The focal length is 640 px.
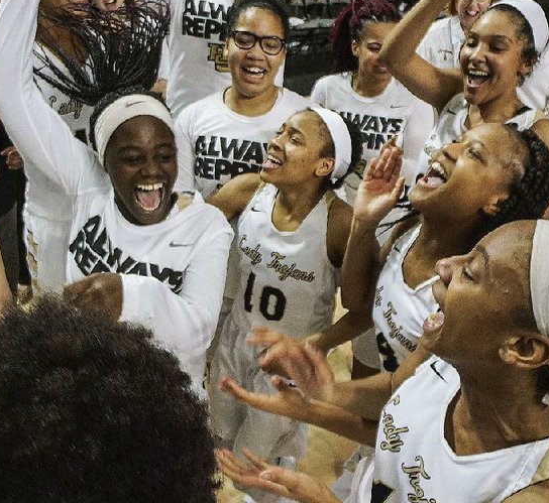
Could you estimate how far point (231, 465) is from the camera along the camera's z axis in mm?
1476

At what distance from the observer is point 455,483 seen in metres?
1.25

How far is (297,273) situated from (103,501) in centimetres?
157

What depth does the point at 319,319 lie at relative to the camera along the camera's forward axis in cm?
233

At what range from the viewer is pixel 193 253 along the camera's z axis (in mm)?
1870

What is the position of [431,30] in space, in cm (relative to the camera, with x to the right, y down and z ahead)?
(95, -134, 383)

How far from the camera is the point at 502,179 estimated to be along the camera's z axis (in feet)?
5.68

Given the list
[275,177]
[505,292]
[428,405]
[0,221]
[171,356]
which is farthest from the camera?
[0,221]

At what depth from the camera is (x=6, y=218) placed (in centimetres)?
314

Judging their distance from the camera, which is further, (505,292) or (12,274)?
(12,274)

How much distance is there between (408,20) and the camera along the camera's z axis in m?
2.37

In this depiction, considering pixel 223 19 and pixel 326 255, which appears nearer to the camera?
pixel 326 255

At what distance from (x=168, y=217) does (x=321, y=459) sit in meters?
1.55

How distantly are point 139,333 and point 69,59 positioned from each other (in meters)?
1.65

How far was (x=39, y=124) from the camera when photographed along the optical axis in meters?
1.87

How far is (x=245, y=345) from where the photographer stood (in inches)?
92.4

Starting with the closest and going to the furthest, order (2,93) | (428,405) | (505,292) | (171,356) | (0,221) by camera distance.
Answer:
(171,356), (505,292), (428,405), (2,93), (0,221)

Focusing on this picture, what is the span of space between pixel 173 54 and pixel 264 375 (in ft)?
6.02

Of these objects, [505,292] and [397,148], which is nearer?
[505,292]

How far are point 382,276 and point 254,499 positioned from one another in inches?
41.7

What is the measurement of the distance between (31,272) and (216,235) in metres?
0.88

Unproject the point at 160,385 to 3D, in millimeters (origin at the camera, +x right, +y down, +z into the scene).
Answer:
(-135, 160, 777)

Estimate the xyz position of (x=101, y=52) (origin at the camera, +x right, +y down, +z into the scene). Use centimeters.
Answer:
(-58, -67, 218)
